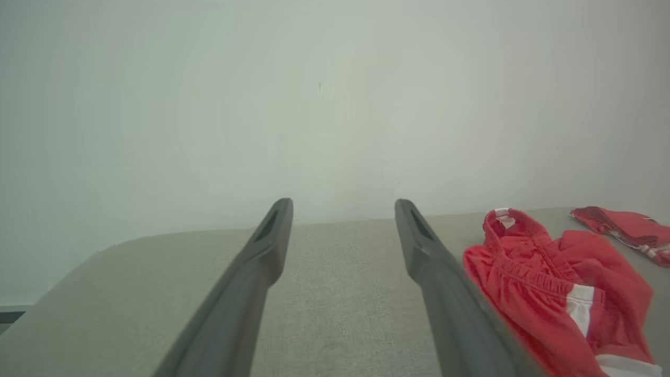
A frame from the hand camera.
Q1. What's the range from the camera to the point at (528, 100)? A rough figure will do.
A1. Approx. 63 cm.

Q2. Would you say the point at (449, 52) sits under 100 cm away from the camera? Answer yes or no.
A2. Yes.

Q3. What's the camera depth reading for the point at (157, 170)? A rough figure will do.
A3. Approx. 54 cm.

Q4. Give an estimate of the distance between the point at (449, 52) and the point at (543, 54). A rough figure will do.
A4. Approx. 25 cm.

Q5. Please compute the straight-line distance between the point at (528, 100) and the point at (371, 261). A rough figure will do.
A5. Approx. 61 cm.

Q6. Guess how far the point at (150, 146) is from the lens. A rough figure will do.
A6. Approx. 52 cm.

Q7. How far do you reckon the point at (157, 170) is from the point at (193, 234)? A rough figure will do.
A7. Approx. 21 cm.

